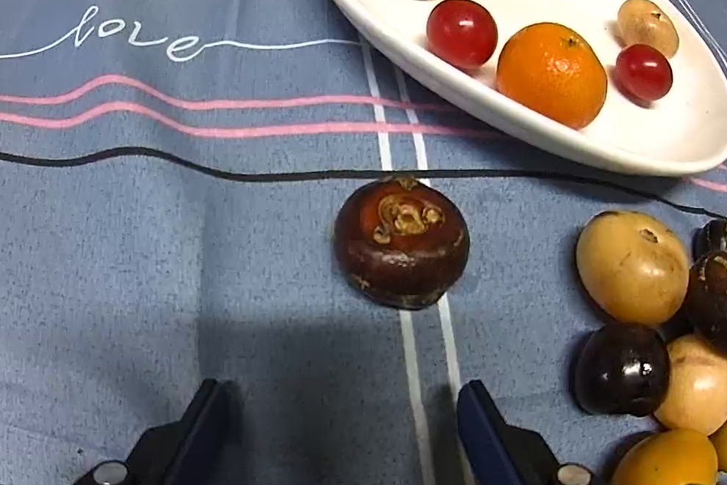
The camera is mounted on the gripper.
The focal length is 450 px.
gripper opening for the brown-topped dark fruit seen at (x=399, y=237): 41 mm
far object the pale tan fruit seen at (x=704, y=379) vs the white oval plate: the white oval plate
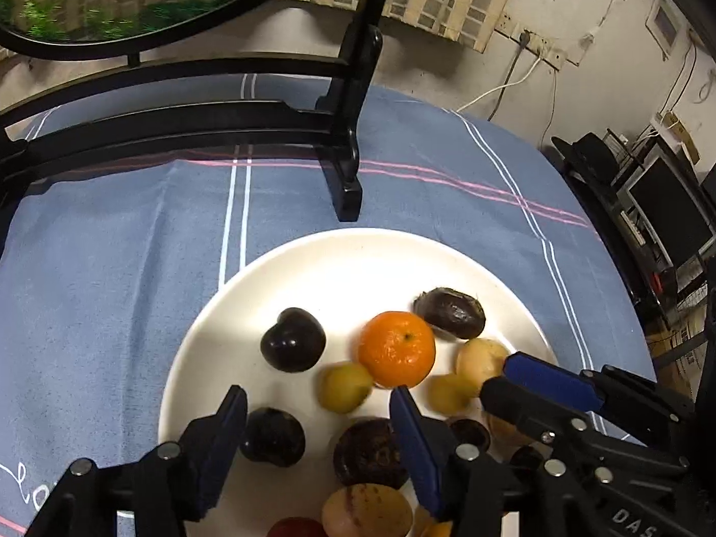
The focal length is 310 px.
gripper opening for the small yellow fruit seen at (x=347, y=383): 26 mm
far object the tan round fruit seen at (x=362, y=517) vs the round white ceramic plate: the round white ceramic plate
